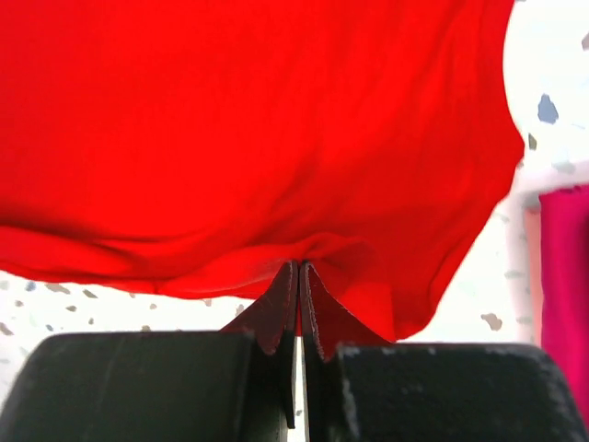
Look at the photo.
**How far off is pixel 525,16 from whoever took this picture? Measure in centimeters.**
About 24.4 cm.

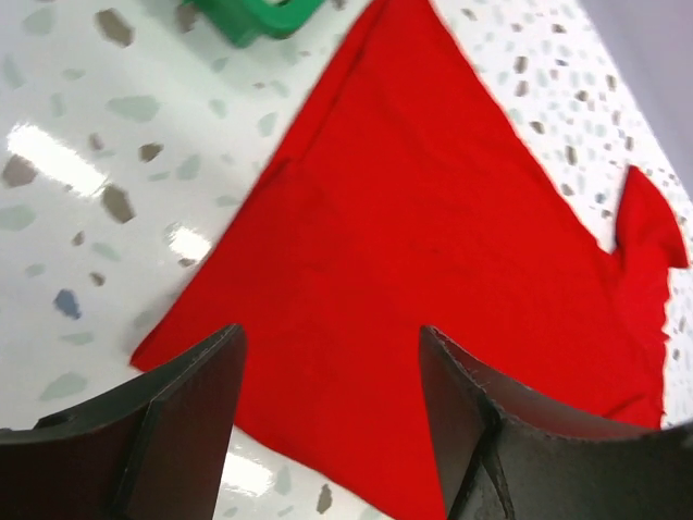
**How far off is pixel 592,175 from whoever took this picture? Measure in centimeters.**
About 46.3 cm.

